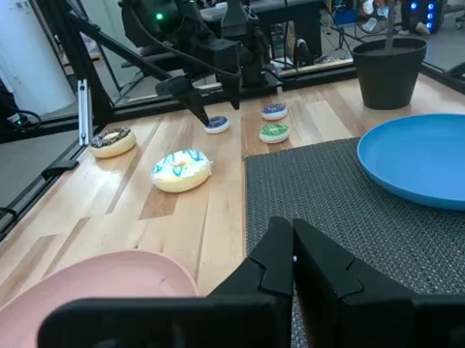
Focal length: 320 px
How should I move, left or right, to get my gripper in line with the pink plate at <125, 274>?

Left, that's it.

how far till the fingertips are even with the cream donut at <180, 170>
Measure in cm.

30.7 cm from the fingertips.

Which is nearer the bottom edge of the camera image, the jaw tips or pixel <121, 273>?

Pixel <121, 273> is nearer the bottom of the camera image than the jaw tips.

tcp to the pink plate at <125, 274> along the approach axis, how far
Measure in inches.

6.1 in more.

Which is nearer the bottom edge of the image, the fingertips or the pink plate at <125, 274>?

The pink plate at <125, 274> is nearer the bottom of the image than the fingertips.

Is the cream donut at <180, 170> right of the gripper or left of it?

Left, as far as I can tell.

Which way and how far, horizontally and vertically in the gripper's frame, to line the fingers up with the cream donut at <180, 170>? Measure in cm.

Shift 11.8 cm to the left and 8.6 cm down.

